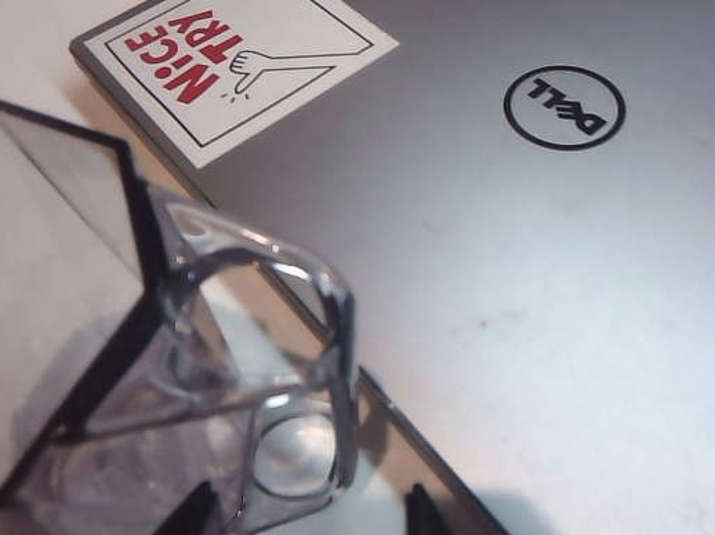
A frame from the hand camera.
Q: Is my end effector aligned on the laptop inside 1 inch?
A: No.
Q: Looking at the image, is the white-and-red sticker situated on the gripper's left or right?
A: Left.
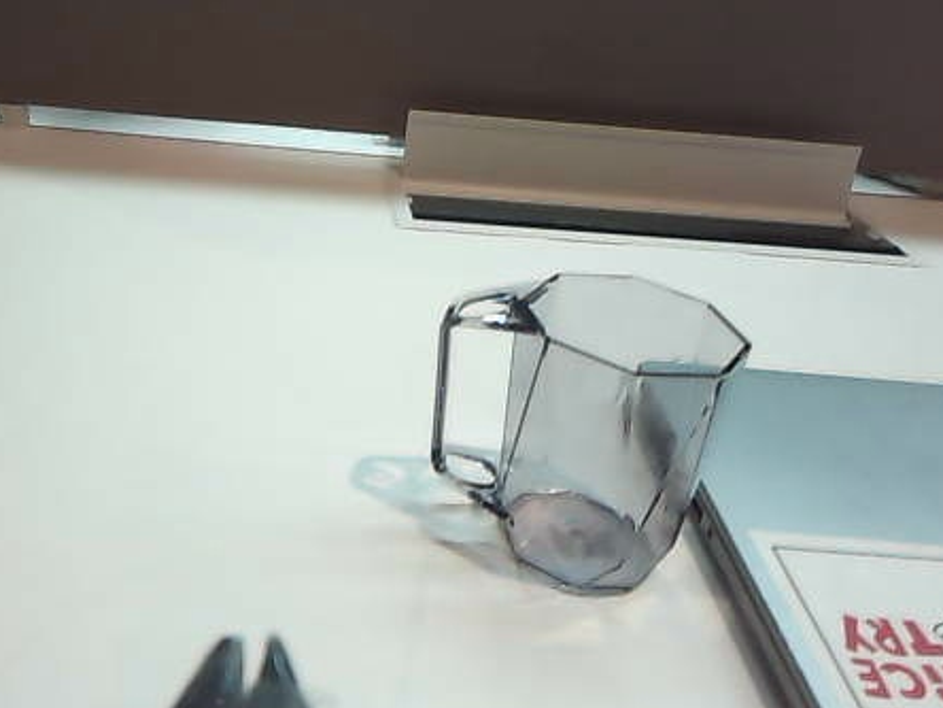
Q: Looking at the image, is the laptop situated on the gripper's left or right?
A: Right.
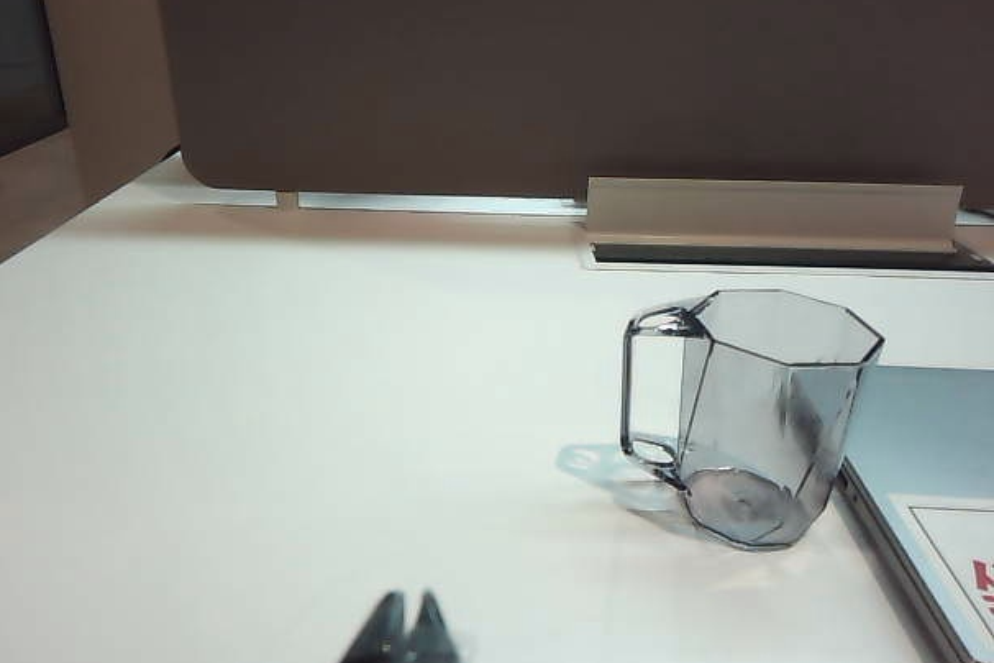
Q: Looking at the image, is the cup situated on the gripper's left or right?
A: Right.
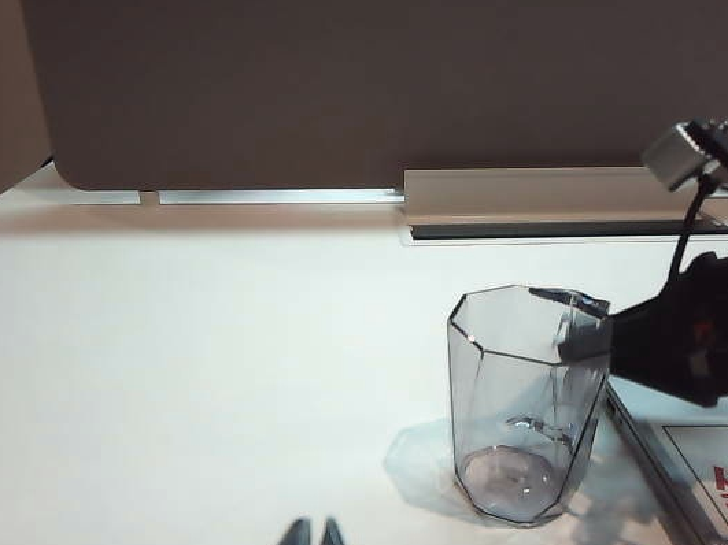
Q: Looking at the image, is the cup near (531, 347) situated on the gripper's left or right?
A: Right.
